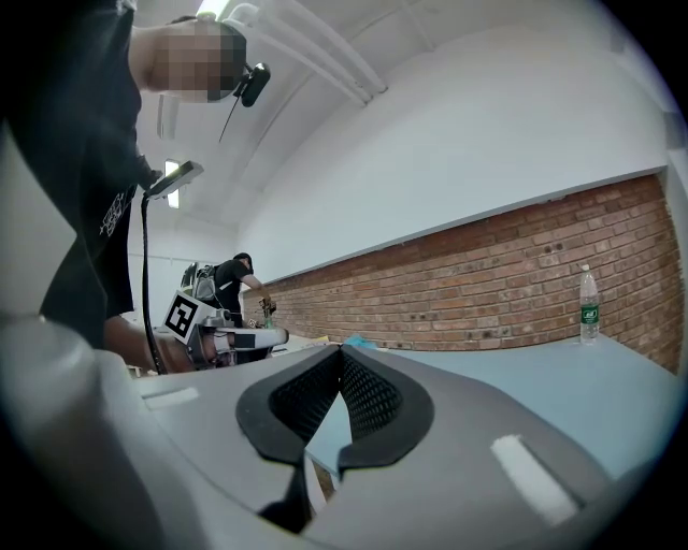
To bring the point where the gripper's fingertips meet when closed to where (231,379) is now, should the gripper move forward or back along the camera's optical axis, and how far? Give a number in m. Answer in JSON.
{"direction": "back", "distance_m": 0.044}

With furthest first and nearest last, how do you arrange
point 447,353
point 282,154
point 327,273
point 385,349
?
point 282,154 → point 327,273 → point 385,349 → point 447,353

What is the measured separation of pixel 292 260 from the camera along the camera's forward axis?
1.588 meters

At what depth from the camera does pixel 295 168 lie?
173.2 centimetres

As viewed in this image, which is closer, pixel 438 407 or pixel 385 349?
pixel 438 407

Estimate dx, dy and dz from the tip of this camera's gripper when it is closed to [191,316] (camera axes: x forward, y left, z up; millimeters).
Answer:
(73, 206, -7)

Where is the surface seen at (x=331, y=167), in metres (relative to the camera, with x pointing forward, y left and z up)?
(1.261, 0.091, 0.923)

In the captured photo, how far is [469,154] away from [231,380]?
3.516ft

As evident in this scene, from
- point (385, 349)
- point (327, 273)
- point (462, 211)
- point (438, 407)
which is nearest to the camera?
point (438, 407)

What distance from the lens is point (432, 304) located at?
0.822 metres

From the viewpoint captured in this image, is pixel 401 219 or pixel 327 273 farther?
pixel 327 273

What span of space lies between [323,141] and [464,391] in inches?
76.69

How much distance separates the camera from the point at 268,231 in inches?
82.59

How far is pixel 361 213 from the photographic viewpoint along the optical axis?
1.026 meters

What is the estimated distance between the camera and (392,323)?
0.975 m

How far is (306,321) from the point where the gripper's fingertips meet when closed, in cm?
158.5

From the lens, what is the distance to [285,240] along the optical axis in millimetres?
1733

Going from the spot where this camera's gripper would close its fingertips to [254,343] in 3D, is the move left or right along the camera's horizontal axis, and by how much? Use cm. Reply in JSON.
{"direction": "left", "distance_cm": 11.8}

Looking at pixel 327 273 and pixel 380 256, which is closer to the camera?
pixel 380 256

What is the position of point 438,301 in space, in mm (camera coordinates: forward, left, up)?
(803, -518, -149)

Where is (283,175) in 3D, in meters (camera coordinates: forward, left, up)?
(1.948, 0.797, 1.332)

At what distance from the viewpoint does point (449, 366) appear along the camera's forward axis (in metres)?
0.586

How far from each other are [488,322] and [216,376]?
97.1 cm

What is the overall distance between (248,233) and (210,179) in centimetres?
116.4

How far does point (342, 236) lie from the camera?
3.725 ft

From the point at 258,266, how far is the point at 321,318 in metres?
1.467

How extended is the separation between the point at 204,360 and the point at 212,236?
13.492 feet
